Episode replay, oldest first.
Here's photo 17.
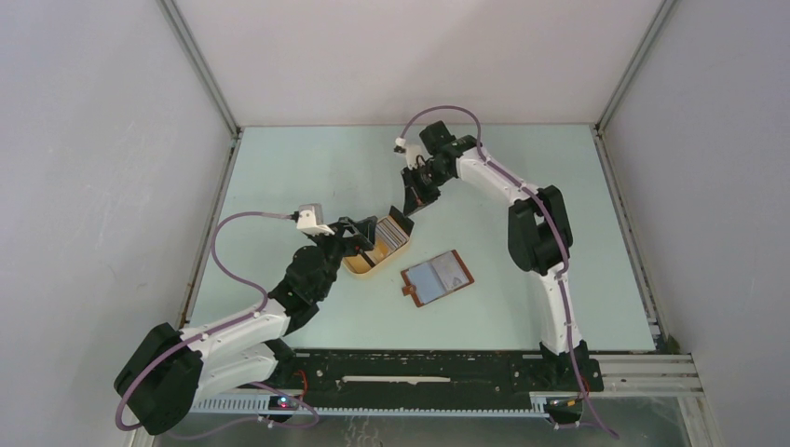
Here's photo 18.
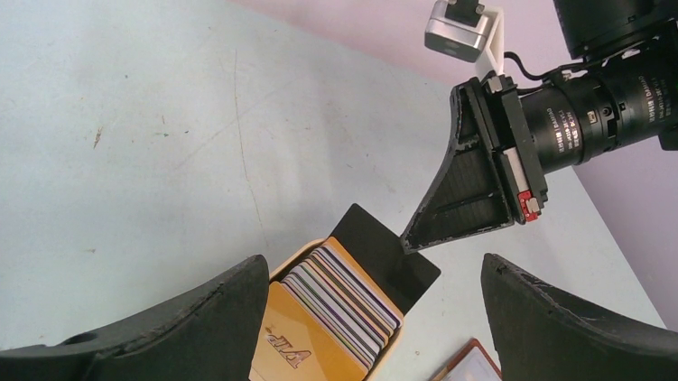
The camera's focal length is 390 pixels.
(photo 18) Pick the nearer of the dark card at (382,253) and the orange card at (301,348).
The orange card.
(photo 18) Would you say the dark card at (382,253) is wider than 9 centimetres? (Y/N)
N.
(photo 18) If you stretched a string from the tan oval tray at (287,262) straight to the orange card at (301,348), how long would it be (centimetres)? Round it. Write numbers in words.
Six centimetres.
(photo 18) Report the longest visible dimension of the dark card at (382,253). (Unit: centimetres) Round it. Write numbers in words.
Eight centimetres.
